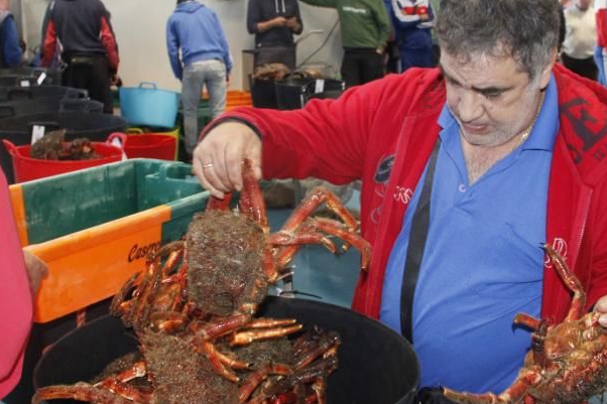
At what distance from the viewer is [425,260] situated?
1.60 m

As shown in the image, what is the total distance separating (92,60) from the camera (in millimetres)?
7580

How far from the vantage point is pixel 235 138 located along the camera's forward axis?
1641mm

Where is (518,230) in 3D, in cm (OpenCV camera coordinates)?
(41, 5, 154)

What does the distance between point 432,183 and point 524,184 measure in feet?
0.59

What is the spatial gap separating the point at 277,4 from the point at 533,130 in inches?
316

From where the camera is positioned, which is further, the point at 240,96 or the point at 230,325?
the point at 240,96

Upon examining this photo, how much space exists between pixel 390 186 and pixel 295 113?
31 cm

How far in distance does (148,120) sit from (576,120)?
16.4ft

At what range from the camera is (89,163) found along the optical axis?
9.01 ft

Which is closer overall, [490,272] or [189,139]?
[490,272]

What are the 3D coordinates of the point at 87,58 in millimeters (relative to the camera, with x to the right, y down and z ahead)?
(-1984, -1317, 7558)

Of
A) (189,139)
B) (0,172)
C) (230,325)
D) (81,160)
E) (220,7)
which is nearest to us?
(0,172)

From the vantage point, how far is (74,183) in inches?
97.4

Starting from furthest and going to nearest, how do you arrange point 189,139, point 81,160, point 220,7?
point 220,7 > point 189,139 > point 81,160

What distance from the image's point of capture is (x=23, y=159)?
2897mm

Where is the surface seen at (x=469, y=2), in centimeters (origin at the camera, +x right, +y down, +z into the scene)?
(29, -35, 141)

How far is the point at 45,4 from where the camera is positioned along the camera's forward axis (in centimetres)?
897

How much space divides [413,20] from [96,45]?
3886 millimetres

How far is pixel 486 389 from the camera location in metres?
1.66

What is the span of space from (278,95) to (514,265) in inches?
183

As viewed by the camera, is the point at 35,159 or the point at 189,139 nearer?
the point at 35,159

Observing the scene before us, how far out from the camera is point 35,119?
3.92m
